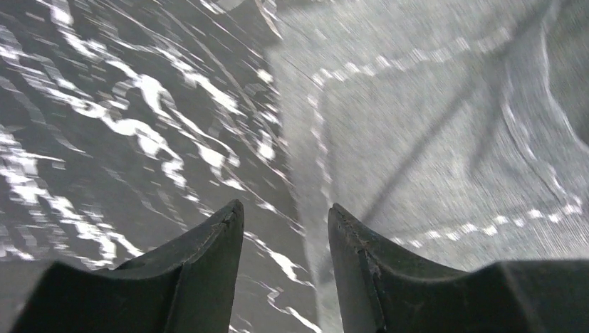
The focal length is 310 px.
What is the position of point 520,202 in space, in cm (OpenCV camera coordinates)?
(14.8, 2.4, 20.1)

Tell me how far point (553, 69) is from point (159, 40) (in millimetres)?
266

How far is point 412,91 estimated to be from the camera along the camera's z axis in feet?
0.66

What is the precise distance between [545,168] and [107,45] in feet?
1.10

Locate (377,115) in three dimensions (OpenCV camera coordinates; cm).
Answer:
(5.6, -3.4, 21.0)

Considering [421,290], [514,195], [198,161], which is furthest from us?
[198,161]

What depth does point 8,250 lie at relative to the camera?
36.9 cm

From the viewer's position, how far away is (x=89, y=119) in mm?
280

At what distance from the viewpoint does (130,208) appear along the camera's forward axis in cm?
29.6

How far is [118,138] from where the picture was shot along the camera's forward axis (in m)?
0.28

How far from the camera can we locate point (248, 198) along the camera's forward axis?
257mm

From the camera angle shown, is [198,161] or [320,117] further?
[198,161]

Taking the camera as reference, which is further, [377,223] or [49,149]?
[49,149]

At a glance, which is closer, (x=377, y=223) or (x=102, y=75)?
(x=377, y=223)

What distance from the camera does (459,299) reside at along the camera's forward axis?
0.136 feet

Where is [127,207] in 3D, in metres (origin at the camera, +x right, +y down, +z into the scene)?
(-0.164, 0.040, 0.297)

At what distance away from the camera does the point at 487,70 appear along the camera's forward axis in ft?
0.61

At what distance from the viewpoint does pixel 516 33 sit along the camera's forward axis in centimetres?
17.8

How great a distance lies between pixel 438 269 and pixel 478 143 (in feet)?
0.51

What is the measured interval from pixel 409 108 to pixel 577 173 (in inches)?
4.21

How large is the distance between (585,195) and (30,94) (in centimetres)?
45.5

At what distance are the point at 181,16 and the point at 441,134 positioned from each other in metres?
0.20

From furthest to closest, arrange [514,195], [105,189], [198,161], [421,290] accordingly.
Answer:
1. [105,189]
2. [198,161]
3. [514,195]
4. [421,290]
